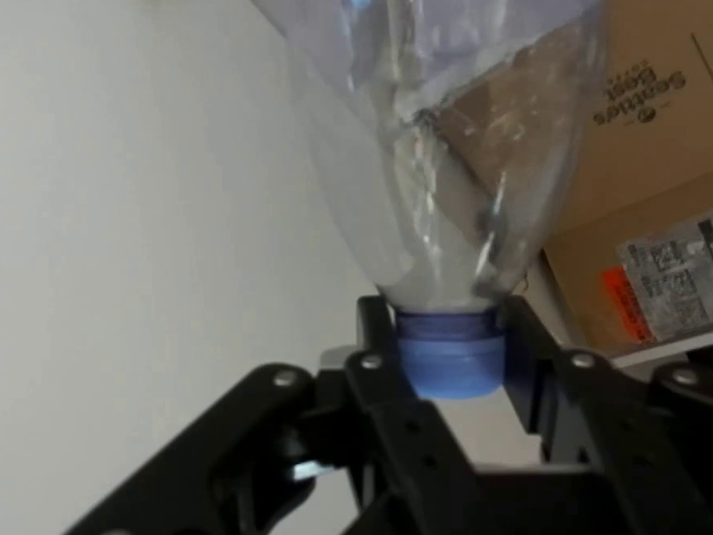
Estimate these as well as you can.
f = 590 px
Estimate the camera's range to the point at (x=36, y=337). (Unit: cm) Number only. 19.2
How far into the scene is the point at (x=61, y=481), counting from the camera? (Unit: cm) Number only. 18.4
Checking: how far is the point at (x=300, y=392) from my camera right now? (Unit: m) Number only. 0.114
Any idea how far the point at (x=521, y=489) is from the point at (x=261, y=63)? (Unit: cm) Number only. 26.6
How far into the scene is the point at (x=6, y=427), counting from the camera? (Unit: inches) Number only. 7.0
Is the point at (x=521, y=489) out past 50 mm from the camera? Yes
